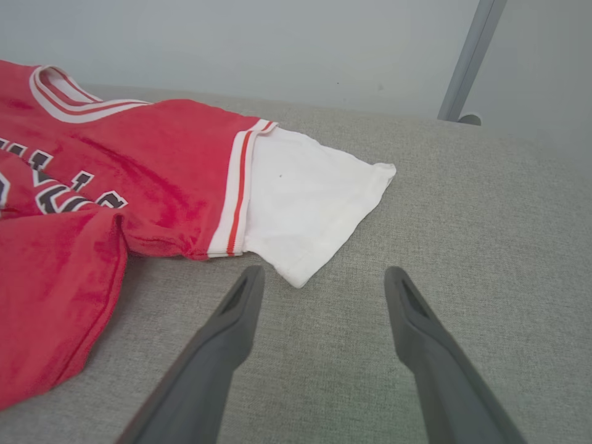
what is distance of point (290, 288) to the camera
18.7 cm

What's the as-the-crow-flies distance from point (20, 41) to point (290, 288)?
62.0 cm

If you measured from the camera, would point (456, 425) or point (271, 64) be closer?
point (456, 425)

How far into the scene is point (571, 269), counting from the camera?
20.1 cm

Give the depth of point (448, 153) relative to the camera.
27.8 cm

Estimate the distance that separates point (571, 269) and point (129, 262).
30.4 cm

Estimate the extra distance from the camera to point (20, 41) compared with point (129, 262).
28.5 cm

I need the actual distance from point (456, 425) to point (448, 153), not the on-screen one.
27.0 cm

